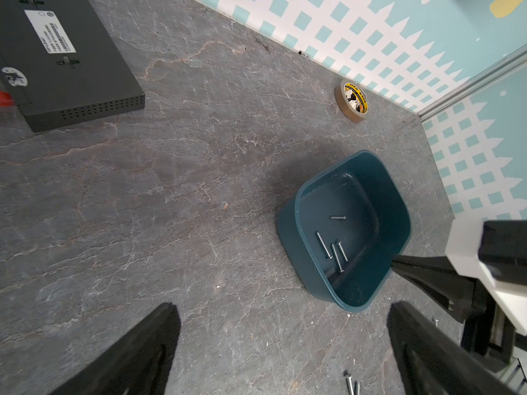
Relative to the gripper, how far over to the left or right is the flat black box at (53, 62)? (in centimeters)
left 21.1 cm
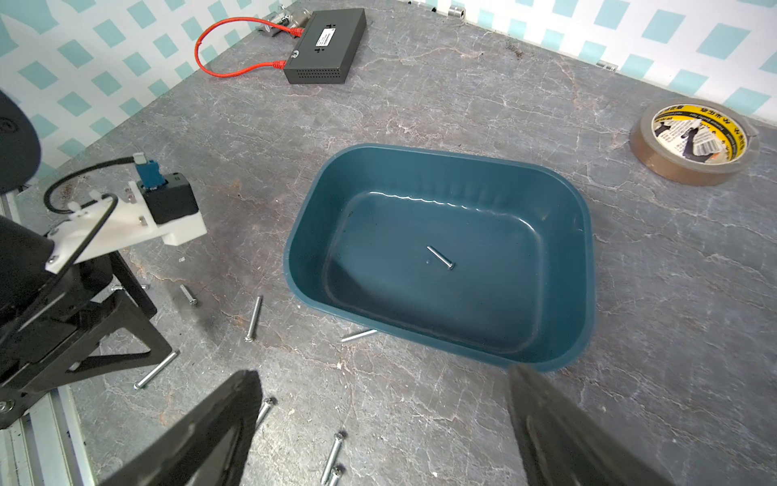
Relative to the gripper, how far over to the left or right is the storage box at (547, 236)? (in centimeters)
right 16.1 cm
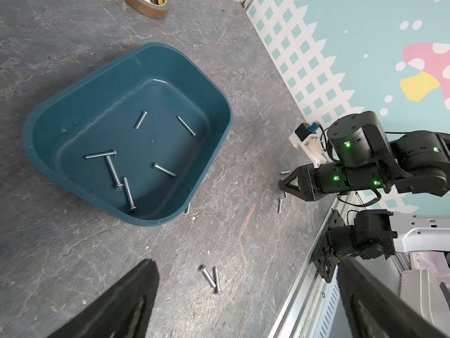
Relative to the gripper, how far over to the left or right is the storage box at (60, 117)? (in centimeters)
left 19.2 cm
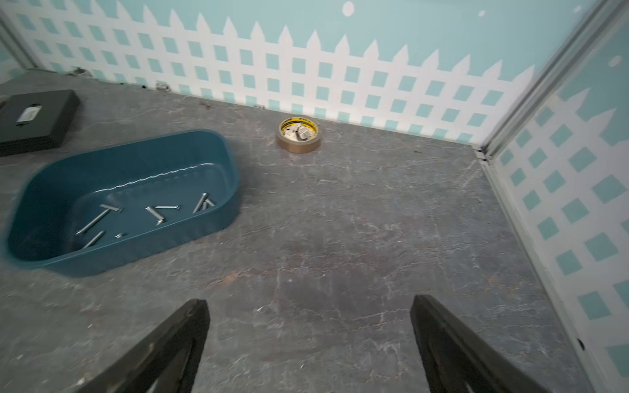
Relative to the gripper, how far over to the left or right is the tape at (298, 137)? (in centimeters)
left 2.7 cm
